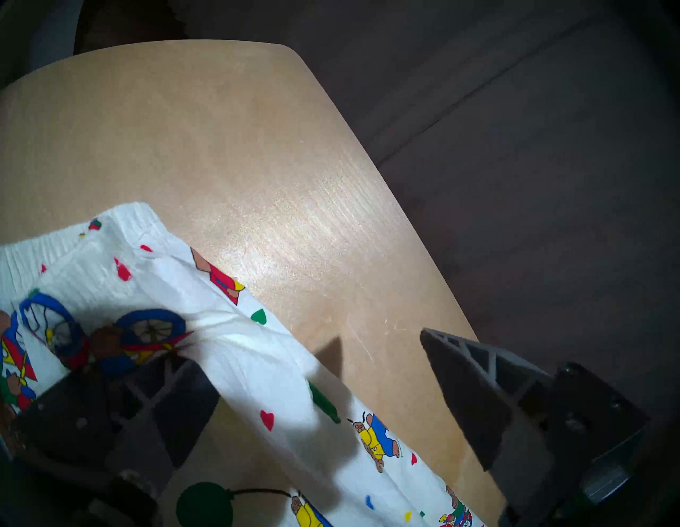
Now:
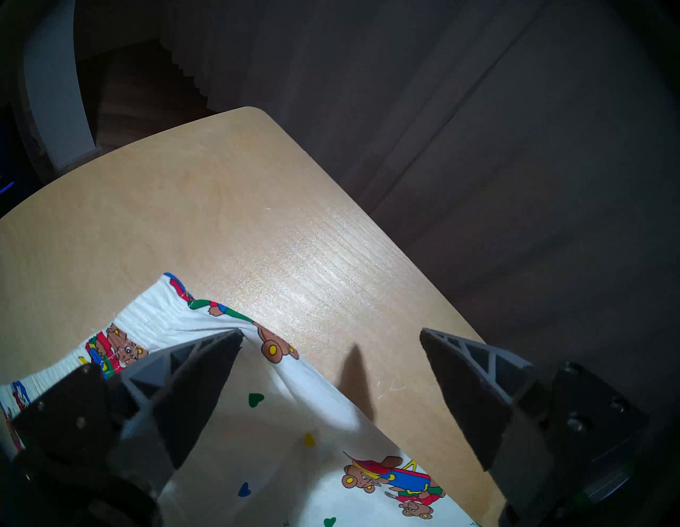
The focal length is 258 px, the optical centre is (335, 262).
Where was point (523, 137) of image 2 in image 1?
[503, 151]
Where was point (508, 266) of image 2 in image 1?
[463, 265]
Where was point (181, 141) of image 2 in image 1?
[224, 53]
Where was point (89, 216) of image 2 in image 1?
[122, 94]
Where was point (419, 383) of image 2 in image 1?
[414, 328]
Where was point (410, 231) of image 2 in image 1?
hidden
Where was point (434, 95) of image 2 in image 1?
[433, 93]
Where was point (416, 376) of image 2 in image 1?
[411, 322]
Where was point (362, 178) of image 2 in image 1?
hidden
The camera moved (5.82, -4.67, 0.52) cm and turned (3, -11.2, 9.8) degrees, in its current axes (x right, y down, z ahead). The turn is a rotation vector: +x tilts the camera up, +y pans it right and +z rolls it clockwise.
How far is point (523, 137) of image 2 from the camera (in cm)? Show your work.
Same point in image 1: (503, 151)
Lens distortion: too large to triangulate
Estimated depth ≈ 53.4 cm
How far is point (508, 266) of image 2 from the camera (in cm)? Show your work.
Same point in image 1: (463, 265)
Lens distortion: too large to triangulate
Estimated depth ≈ 73.8 cm
